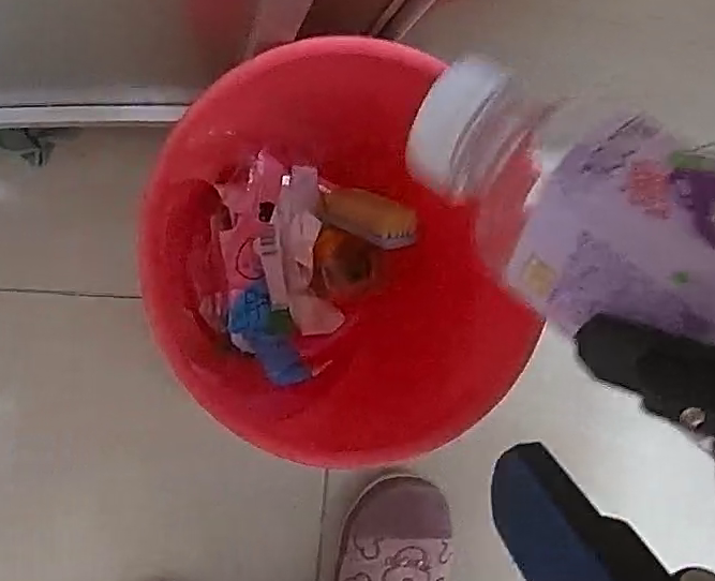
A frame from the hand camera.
does the point at (391,444) sit closer to the lens than the point at (641,66) does
Reply YES or NO.
YES.

camera distance: the point at (195,65) less than the point at (652,427)? Reply YES or NO.
YES.

How far is the point at (655,465) from me, looking through this camera, in cm? A rough figure will do.
The point at (655,465) sits 65 centimetres from the camera.

Tell me how far into the scene the point at (480,343) sits, measured from the camera. Use cm. A rough figure will do.
From the lens, the point at (480,343) is about 37 centimetres away.

How far does the point at (655,465) sit from the point at (391,444), in cm? A rough figure will do.
The segment joining the point at (391,444) and the point at (655,465) has a length of 45 centimetres.

Any idea how far the point at (480,343) is from the point at (332,432), in cm? A rough figure will do.
Taking depth into account, the point at (480,343) and the point at (332,432) are 10 centimetres apart.

How far away does the point at (332,432) sit from the point where this was shot, in cm? A rough figure will do.
Relative to the camera, the point at (332,432) sits at a depth of 36 centimetres.

Please estimate how far the point at (652,427) lies from the point at (195,65). Use cm. A rough figure will do.
Going straight from the point at (652,427) to the point at (195,65) covers 57 centimetres.

